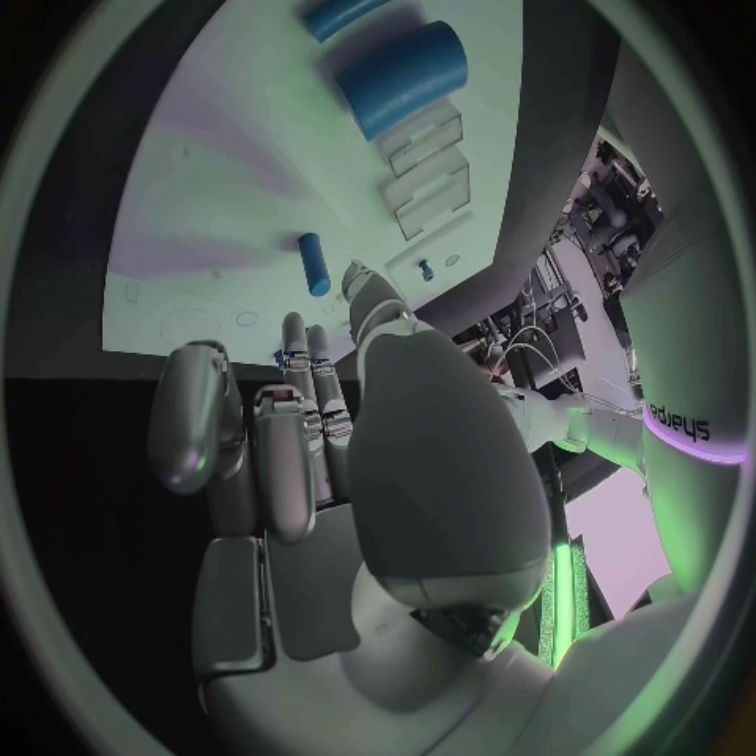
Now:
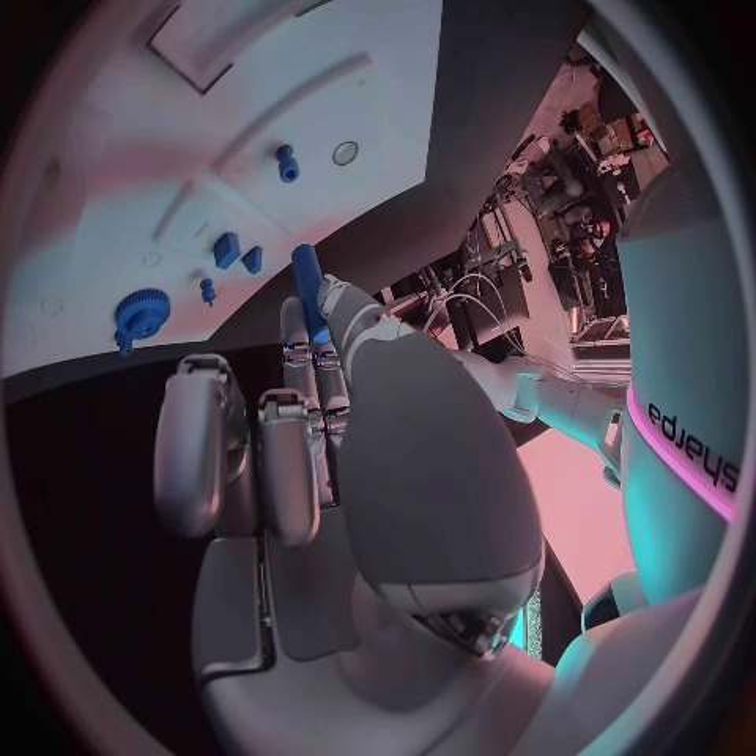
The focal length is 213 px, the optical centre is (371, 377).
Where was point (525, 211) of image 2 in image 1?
[575, 249]
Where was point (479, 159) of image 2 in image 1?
[528, 240]
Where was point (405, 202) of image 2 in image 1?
[478, 276]
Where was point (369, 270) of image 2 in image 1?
[445, 323]
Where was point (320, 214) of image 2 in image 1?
[428, 290]
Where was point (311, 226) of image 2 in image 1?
[420, 296]
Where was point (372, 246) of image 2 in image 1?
[451, 306]
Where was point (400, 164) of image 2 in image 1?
[478, 257]
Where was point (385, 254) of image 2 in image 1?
[458, 311]
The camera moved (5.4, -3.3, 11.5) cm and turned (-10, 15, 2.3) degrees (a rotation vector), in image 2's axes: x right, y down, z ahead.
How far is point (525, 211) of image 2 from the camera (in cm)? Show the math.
In image 1: (575, 249)
Lens distortion: too large to triangulate
Depth ≈ 199.4 cm
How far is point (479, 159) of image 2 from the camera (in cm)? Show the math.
In image 1: (528, 240)
Lens distortion: too large to triangulate
Depth ≈ 20.4 cm
